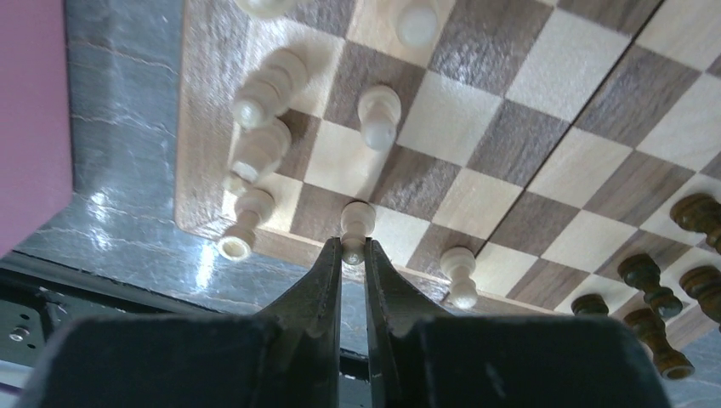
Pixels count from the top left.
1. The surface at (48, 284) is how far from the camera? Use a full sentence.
The range from the camera to the surface at (48, 284) is 255 millimetres.
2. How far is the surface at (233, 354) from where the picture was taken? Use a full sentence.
The surface at (233, 354) is at a depth of 32 millimetres.
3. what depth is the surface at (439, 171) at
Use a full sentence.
The estimated depth of the surface at (439, 171) from the camera is 151 millimetres.
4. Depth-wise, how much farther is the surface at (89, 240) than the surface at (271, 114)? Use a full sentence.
The front-to-back separation from the surface at (271, 114) back to the surface at (89, 240) is 122 millimetres.
